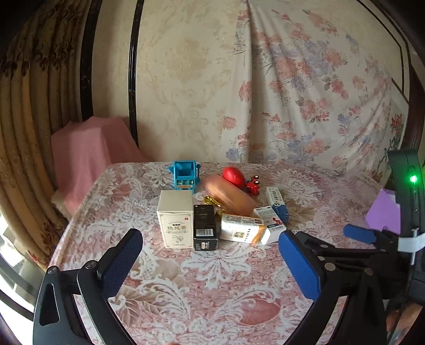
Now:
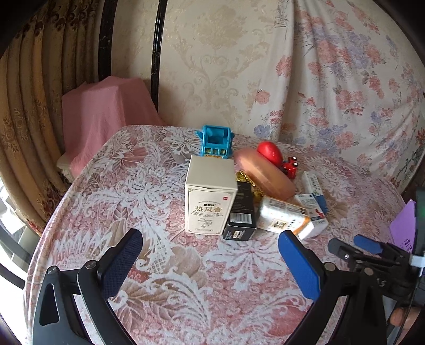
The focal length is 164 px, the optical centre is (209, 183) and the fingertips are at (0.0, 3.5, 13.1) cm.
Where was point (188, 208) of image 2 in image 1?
[163, 229]
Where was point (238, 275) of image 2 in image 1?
[209, 277]
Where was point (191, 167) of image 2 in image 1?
[161, 198]
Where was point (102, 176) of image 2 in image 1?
[97, 210]
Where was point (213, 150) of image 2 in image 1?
[183, 181]
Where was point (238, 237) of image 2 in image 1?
[206, 248]
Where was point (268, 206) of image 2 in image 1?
[226, 221]
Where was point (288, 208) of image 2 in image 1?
[244, 221]
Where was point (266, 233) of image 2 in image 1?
[231, 243]
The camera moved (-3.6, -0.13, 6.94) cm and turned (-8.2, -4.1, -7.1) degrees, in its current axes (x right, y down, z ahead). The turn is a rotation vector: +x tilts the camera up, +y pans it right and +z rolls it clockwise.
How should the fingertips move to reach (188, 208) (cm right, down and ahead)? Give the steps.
Match in image 1: (163, 229)
Lens distortion: too large to triangulate
Depth ≈ 18.0 cm
Right of the camera = (x − centre x) × depth ÷ focal length = (188 − 209) × 18.0 ÷ 164 = -2.3 cm
Down from the camera = (y − centre y) × depth ÷ focal length = (208 − 183) × 18.0 ÷ 164 = 2.7 cm
Offset = (right, down, depth) − fingertips = (-2.3, 2.7, 18.0) − (0.0, 3.5, 13.1) = (-2.3, -0.8, 4.9) cm
Would the fingertips close on that exact spot? no
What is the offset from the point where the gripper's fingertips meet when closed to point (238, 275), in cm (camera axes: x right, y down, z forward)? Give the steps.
Match in image 1: (209, 277)
Lens distortion: too large to triangulate
Depth ≈ 18.2 cm
Right of the camera ≈ 3.7 cm
Down from the camera ≈ 11.7 cm
Offset = (right, down, depth) − fingertips = (3.7, 11.7, 18.2) − (0.0, 3.5, 13.1) = (3.7, 8.2, 5.1) cm
Would the fingertips close on that exact spot? no
